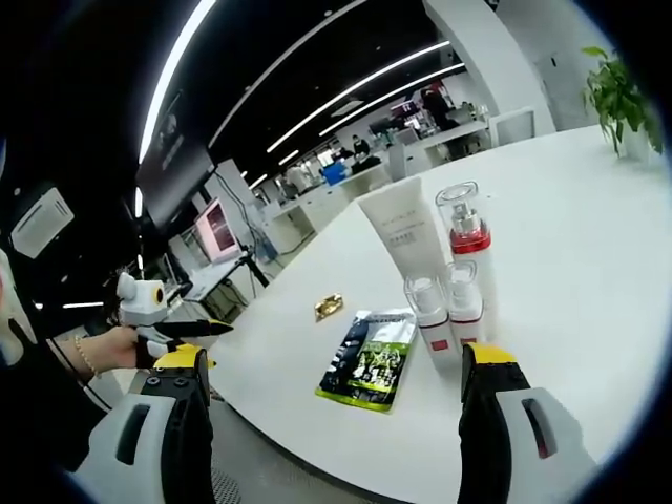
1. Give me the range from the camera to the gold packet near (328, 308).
44.2 cm.
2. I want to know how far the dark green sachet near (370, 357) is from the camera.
26.7 cm.
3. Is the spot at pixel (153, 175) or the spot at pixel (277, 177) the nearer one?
The spot at pixel (153, 175).
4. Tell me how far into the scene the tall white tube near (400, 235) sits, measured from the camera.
19.5 cm.
